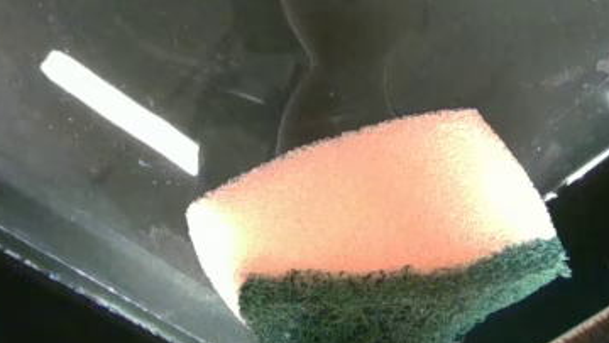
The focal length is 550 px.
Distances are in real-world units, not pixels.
The Euclidean distance from the spot at <440, 321> to the spot at <180, 190> measures 10.7 cm.
In this image, the spot at <114, 234> is behind the spot at <435, 85> by roughly 3.3 cm.
The black rectangular tray at <153, 2> lies at roughly 13.5 cm from the camera.
The vector from the spot at <510, 330> to the black rectangular tray at <153, 2> has a length of 12.7 cm.
Weighing the spot at <510, 330> against the spot at <440, 321> for camera distance, the nearer is the spot at <440, 321>.
From the lens, the spot at <450, 98> is about 14.4 cm away.
The estimated depth of the spot at <474, 39> from the camera is 13.5 cm.
